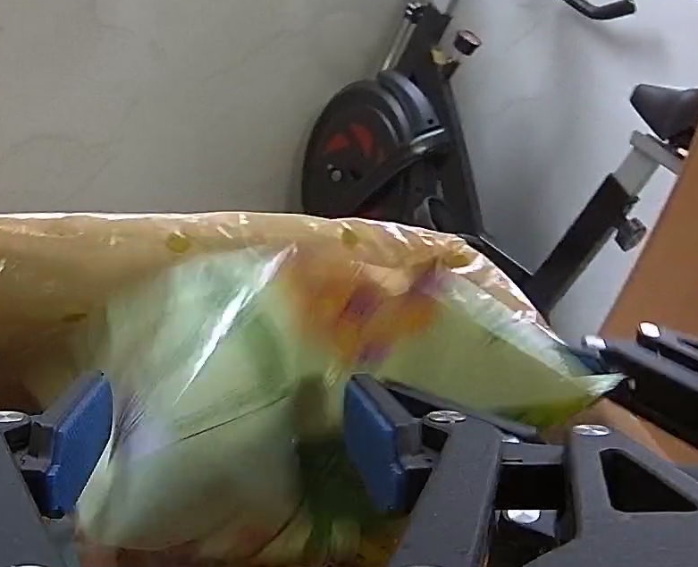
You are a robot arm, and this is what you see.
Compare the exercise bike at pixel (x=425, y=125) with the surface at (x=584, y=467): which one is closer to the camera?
The surface at (x=584, y=467).
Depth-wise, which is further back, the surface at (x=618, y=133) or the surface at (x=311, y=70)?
The surface at (x=311, y=70).
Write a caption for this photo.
A robot gripper with blue pads reaches around a crinkly, light green plastic package in front of a workout machine.
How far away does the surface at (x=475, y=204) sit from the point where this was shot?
1.24 m.
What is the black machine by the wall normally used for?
It is used for indoor cycling workouts.
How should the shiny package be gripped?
Close the fingers gently around its middle so the thin plastic isn't torn or its contents crushed.
